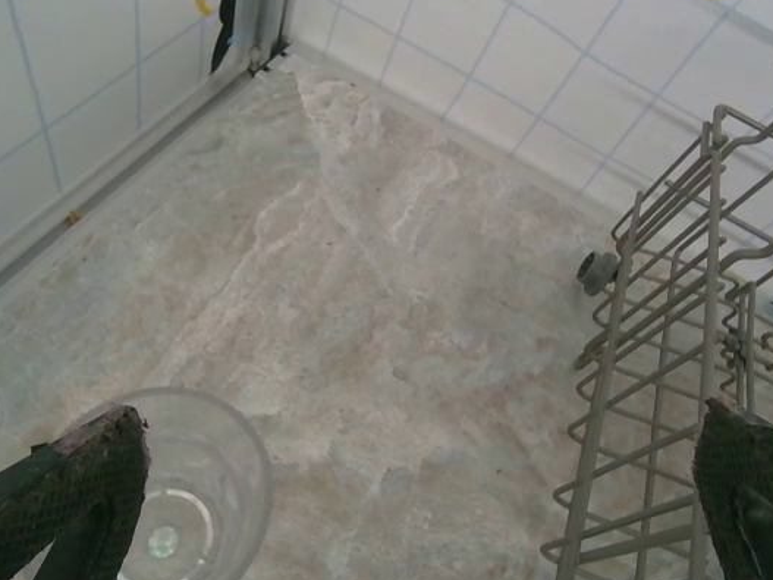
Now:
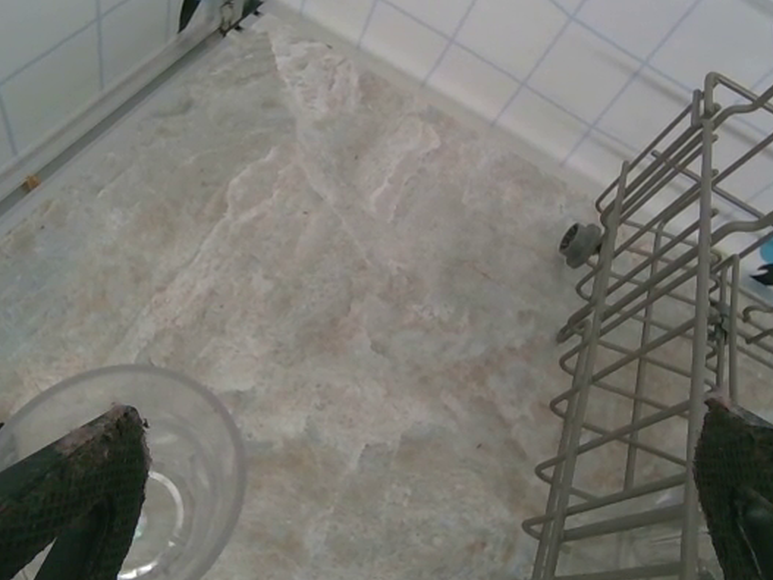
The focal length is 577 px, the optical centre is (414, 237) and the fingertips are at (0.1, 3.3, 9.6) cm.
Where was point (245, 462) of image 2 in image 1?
[271, 483]
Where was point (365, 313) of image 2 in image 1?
[387, 340]
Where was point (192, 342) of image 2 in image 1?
[222, 368]
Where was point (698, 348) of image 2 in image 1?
[706, 369]
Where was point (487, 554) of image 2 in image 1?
[507, 579]
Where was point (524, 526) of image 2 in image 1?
[542, 550]
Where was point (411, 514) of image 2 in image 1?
[432, 537]
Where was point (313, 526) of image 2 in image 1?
[336, 547]
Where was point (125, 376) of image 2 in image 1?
[158, 398]
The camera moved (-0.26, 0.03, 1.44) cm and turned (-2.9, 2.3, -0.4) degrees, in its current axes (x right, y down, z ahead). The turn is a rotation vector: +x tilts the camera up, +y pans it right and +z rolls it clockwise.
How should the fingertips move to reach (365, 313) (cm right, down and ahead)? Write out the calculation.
Same point in image 1: (387, 340)
Lens distortion: small
Without the rotation = (387, 340) rotated by (2.9, -2.3, 0.4) degrees = (363, 310)
Shift in y = 310 - 313 = -3 px, too small to triangulate
Depth by eye ≈ 36.3 cm
Right of the camera = (x - centre x) * depth / focal length = (365 - 414) * 36.3 / 577 = -3.1 cm
Down from the camera = (y - centre y) * depth / focal length = (313 - 237) * 36.3 / 577 = 4.8 cm
Offset = (right, down, depth) - fingertips = (-3.1, 4.8, 36.3) - (0.1, 3.3, 9.6) = (-3.2, 1.5, 26.7) cm
Would the fingertips close on that exact spot? no
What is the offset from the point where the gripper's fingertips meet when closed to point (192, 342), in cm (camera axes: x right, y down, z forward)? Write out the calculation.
Same point in image 1: (222, 368)
Lens distortion: small
Without the rotation = (222, 368) rotated by (2.9, -2.3, 0.4) degrees = (197, 338)
Shift in x = 197 - 192 = 5 px, too small to triangulate
Depth by eye ≈ 31.6 cm
Right of the camera = (x - centre x) * depth / focal length = (192 - 414) * 31.6 / 577 = -12.2 cm
Down from the camera = (y - centre y) * depth / focal length = (342 - 237) * 31.6 / 577 = 5.8 cm
Offset = (right, down, depth) - fingertips = (-12.2, 5.8, 31.6) - (0.1, 3.3, 9.6) = (-12.3, 2.5, 22.0) cm
Would the fingertips close on that exact spot? no
